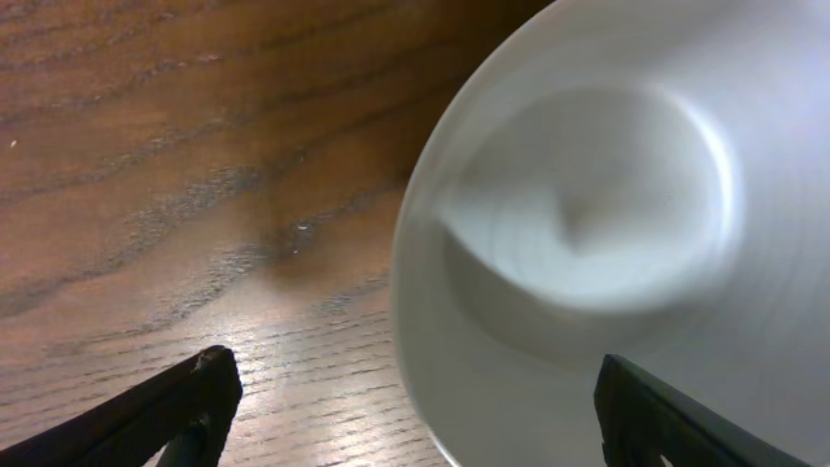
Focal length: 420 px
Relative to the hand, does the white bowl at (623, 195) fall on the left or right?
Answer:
Right
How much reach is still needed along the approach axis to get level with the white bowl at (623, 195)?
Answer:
1.9 in
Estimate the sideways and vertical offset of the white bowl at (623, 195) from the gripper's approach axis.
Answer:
2.5 in right; 1.1 in up
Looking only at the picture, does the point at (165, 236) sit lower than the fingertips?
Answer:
No
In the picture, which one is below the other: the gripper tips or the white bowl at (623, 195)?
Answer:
The gripper tips
